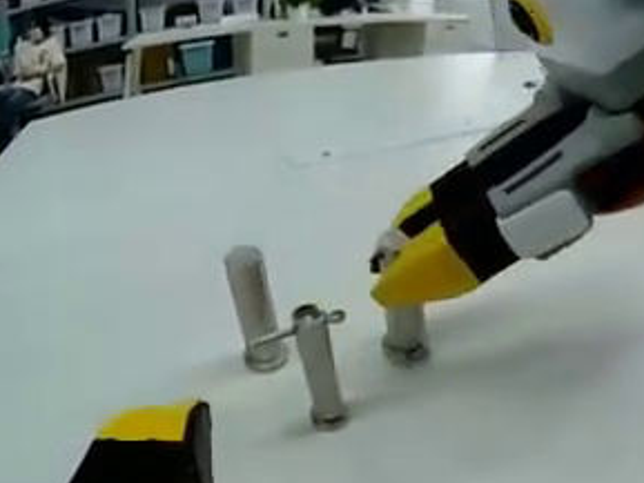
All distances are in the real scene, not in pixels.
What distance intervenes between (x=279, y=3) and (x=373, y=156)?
10.332 feet

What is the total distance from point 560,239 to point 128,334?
0.824ft

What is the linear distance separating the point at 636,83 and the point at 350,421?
0.19m

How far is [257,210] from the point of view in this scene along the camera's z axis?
0.42 metres

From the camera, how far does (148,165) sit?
0.55 meters

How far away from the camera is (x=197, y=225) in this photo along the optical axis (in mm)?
400

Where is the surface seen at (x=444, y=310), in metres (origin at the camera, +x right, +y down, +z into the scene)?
(0.072, 0.042, 0.274)

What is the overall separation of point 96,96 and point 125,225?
193.47 inches

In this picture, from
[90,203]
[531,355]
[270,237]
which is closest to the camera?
[531,355]

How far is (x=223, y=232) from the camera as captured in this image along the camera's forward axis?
0.38 metres

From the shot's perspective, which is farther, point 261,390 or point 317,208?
point 317,208

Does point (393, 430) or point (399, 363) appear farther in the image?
point (399, 363)

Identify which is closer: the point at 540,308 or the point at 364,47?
the point at 540,308

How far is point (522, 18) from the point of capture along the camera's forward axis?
6.45 inches

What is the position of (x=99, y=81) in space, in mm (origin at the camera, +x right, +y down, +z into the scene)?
(-2554, -1630, 4597)

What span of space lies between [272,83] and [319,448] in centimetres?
85.2

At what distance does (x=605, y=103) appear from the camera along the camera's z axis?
15.0cm

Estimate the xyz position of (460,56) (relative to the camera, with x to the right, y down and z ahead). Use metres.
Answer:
(0.362, -0.508, 1.185)

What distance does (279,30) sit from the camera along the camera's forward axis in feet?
8.94

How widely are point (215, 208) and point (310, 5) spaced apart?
10.526 feet

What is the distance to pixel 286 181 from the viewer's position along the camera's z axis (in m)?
0.47

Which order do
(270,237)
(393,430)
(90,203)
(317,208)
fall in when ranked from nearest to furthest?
(393,430)
(270,237)
(317,208)
(90,203)

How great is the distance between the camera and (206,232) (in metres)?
0.39
